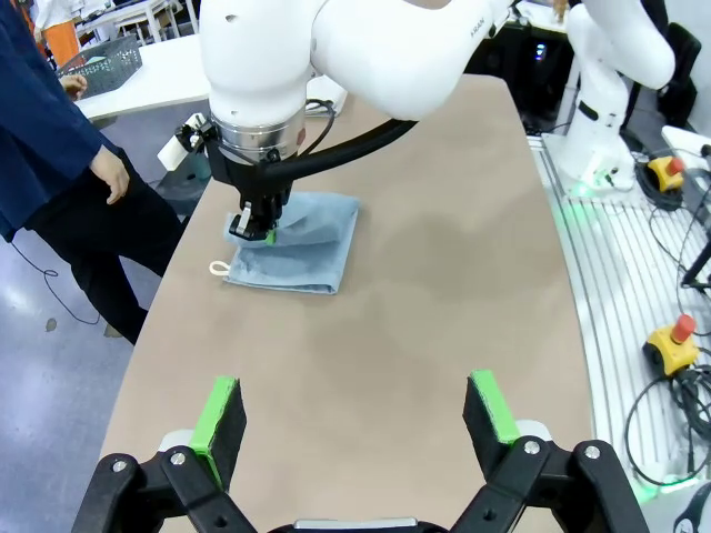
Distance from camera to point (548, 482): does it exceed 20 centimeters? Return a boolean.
False
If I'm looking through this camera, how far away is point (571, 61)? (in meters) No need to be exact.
About 1.95 meters
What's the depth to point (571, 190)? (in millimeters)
About 810 millimeters
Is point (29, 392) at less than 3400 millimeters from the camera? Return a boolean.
True
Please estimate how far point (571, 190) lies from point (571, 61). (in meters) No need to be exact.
About 1.78 meters
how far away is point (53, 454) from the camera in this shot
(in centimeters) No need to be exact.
About 121 centimeters
